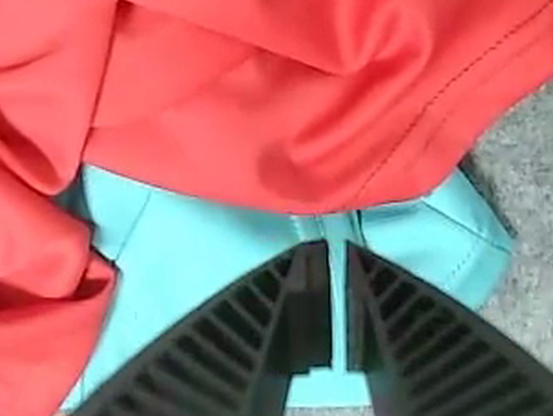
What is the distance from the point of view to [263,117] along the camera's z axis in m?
0.213

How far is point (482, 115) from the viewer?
236 mm

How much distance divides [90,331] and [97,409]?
0.157m

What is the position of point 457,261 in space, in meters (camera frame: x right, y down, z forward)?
(0.053, 0.016, 0.241)

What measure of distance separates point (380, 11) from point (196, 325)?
12.7 centimetres

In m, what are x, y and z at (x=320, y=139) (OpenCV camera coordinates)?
(0.012, -0.018, 0.223)

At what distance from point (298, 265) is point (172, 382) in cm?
3.1

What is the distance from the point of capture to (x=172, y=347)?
0.109 m

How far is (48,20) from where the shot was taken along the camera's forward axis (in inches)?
7.41

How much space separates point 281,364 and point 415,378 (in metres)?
0.022

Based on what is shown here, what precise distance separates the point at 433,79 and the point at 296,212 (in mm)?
54

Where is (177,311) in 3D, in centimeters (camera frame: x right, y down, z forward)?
(-2.8, 3.0, 24.9)

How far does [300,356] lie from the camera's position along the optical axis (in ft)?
0.410

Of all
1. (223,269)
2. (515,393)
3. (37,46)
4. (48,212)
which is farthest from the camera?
(223,269)

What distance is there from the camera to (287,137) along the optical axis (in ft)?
0.721

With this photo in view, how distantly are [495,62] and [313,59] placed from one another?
5.8cm

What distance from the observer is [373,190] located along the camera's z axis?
23.0 cm

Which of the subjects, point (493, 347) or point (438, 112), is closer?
point (493, 347)

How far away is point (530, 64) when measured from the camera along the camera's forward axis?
0.231m

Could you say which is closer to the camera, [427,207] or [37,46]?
[37,46]

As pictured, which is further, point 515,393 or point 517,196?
point 517,196

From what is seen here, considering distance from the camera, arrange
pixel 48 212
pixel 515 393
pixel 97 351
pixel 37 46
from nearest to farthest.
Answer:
pixel 515 393
pixel 37 46
pixel 48 212
pixel 97 351

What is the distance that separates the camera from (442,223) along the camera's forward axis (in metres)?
0.239
